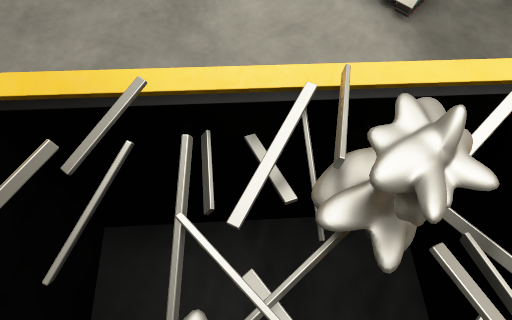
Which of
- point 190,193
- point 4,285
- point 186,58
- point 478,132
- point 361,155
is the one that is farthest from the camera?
point 186,58

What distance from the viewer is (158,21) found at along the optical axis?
1867 mm

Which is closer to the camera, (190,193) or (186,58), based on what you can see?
(190,193)

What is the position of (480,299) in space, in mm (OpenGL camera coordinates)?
(230, -143, -366)

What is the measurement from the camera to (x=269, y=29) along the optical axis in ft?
6.096

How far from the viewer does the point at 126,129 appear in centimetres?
61.6

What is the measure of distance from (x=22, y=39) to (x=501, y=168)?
2.062 metres

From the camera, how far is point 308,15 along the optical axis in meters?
1.917

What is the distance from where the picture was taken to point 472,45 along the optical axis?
72.30 inches

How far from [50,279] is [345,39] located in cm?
175.4

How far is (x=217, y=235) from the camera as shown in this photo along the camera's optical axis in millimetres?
1037

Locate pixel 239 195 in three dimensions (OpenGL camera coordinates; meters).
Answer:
(-0.041, -0.089, -0.896)

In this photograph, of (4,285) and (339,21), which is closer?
(4,285)

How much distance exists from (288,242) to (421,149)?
0.758 m

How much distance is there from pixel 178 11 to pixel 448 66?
162.7 cm

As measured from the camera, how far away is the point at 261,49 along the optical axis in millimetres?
1787

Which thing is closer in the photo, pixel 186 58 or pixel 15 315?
pixel 15 315

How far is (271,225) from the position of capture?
1.055 metres

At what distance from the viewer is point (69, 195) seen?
0.833 metres

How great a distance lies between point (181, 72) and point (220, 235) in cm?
57.9

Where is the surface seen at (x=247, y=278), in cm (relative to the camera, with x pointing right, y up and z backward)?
(-1.1, -14.9, -45.0)

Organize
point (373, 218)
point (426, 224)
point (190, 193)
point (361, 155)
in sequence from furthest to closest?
point (426, 224) → point (190, 193) → point (361, 155) → point (373, 218)

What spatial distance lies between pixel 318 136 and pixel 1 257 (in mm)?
581
